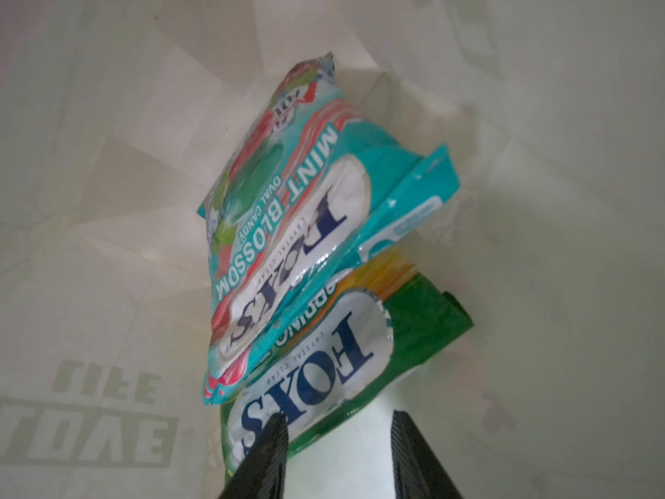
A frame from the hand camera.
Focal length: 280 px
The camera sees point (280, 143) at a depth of 5.2 inches.
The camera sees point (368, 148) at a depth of 3.9 inches.
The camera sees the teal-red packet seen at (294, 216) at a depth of 4.3 inches.
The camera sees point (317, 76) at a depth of 5.4 inches.
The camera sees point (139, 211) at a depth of 7.8 inches.
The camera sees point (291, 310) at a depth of 4.0 inches.
